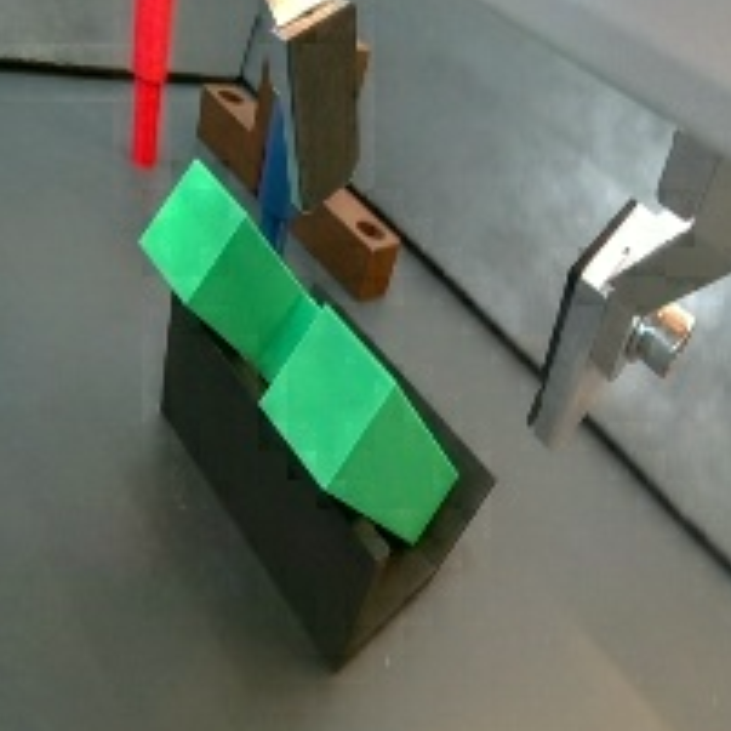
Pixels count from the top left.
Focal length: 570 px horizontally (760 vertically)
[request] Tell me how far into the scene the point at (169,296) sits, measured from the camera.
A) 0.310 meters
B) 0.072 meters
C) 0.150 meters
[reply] A) 0.310 meters
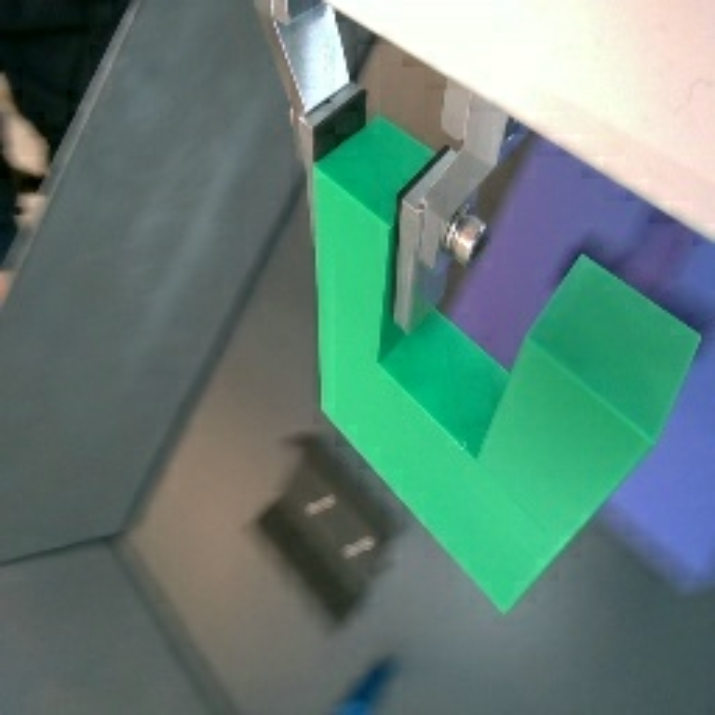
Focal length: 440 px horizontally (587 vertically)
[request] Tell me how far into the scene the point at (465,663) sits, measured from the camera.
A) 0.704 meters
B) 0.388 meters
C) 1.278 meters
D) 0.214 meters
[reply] B) 0.388 meters
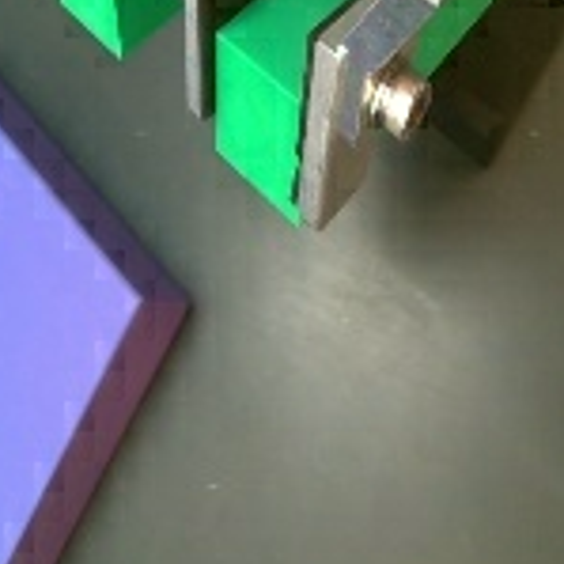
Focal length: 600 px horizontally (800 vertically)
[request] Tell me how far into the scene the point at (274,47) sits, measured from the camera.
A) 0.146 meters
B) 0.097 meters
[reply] A) 0.146 meters
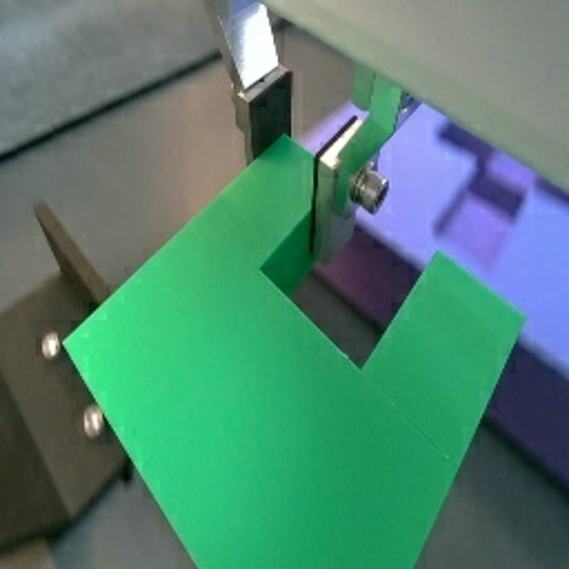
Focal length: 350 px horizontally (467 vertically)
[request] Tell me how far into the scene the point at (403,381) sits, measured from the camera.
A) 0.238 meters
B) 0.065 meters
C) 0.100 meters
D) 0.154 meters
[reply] C) 0.100 meters
